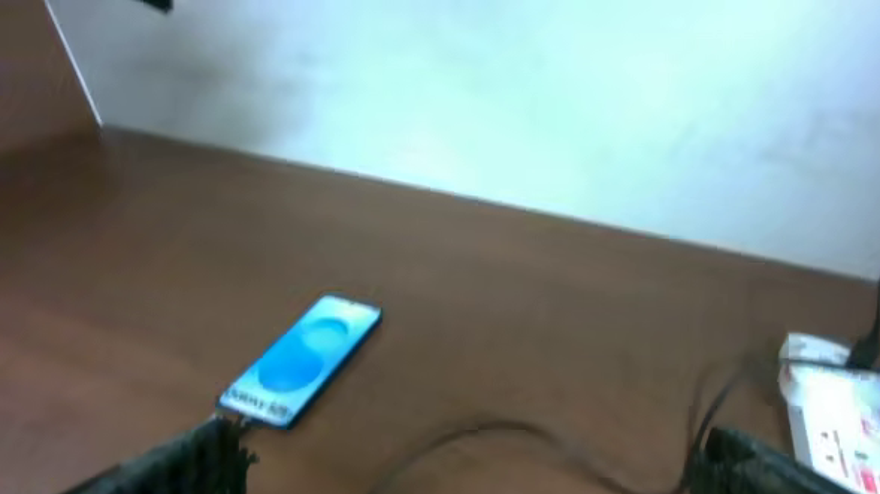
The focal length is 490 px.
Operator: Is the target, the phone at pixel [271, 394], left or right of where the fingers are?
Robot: left
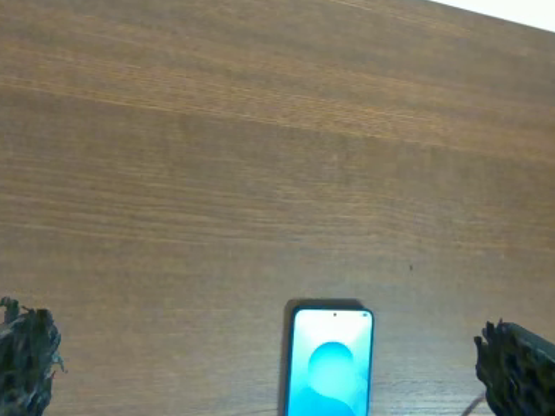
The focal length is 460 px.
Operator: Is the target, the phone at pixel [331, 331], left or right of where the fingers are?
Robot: right
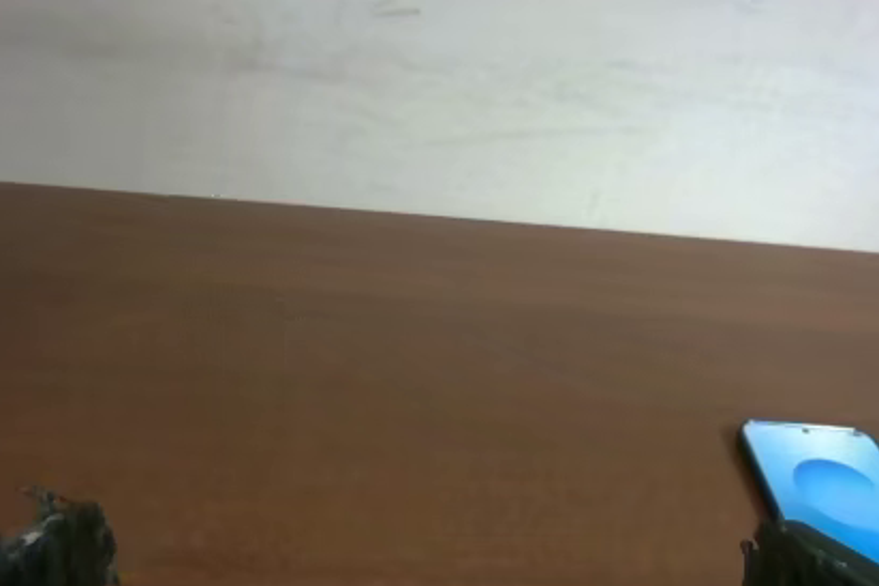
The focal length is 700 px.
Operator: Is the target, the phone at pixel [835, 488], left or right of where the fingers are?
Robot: right
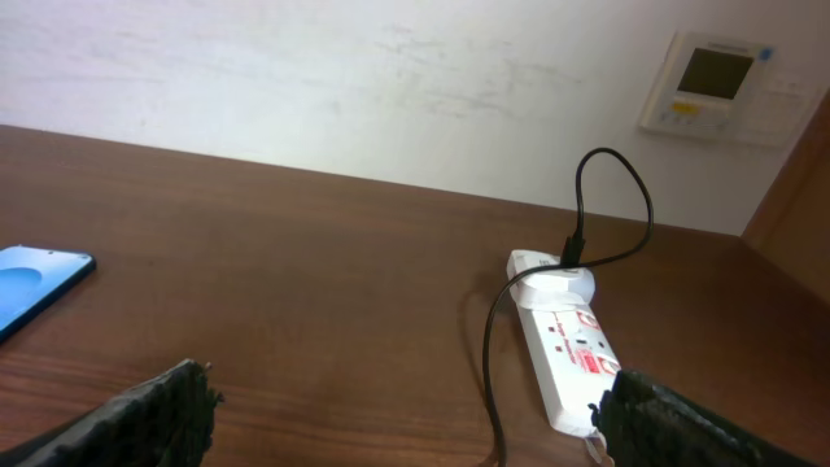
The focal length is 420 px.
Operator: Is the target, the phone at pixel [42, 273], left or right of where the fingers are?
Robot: left
